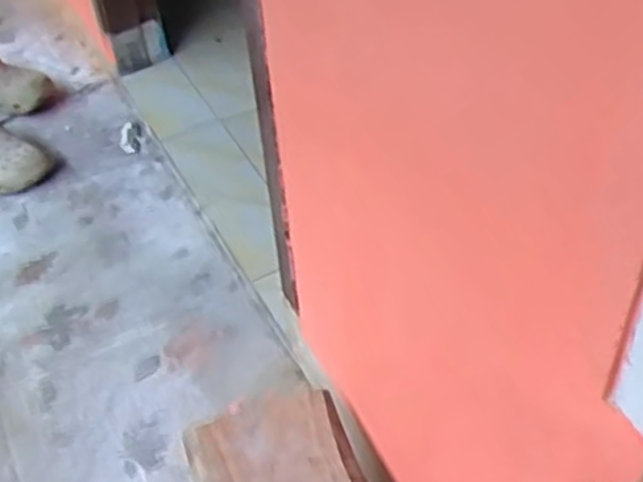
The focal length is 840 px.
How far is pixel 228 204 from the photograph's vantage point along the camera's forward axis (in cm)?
134.6

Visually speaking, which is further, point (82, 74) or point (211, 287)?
point (82, 74)

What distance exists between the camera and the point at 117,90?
5.089 ft

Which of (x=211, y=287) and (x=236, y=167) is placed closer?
(x=211, y=287)

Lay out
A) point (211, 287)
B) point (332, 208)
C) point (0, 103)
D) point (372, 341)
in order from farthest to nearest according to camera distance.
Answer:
point (0, 103) > point (211, 287) > point (372, 341) > point (332, 208)

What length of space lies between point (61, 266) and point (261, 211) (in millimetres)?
321

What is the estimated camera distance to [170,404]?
1131mm

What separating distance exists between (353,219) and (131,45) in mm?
771

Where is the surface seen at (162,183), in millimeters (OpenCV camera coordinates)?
(-266, -96, 1398)

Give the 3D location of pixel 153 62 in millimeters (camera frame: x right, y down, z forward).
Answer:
(-313, -332, 1554)

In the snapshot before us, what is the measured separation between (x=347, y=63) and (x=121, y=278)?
634 mm

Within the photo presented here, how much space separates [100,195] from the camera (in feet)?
4.559

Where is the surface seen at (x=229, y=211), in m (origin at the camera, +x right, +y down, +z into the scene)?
(-0.146, -0.047, 1.336)

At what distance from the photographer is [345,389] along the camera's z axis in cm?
111.1

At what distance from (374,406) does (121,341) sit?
1.214ft

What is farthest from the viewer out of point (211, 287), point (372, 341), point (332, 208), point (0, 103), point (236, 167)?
point (0, 103)

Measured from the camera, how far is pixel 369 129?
876 millimetres

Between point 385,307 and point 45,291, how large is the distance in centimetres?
54.4

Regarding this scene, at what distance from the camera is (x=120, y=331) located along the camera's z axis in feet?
3.949

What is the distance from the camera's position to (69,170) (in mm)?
1444

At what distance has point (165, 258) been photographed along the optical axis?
50.68 inches

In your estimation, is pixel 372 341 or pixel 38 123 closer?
pixel 372 341

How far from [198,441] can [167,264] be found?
0.400 m
